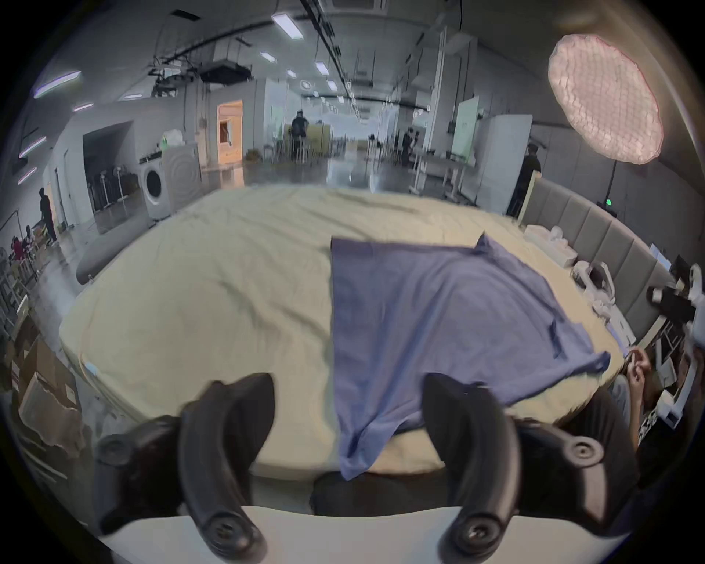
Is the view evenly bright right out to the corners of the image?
No, the wide-angle view fades to black at the corners.
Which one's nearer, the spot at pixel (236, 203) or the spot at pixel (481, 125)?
the spot at pixel (236, 203)
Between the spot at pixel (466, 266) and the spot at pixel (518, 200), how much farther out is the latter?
about 1.769 meters
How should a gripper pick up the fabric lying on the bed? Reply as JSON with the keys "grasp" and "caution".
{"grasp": "pinch a corner or edge of the fabric and lift gently", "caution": "avoid catching the bed cover underneath"}
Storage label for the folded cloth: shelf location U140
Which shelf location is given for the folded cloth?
The folded cloth goes to shelf location U140.
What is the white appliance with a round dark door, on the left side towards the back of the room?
A front-loading washing machine
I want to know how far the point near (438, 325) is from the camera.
about 0.322 meters
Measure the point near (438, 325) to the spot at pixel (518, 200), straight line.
about 3.264 meters
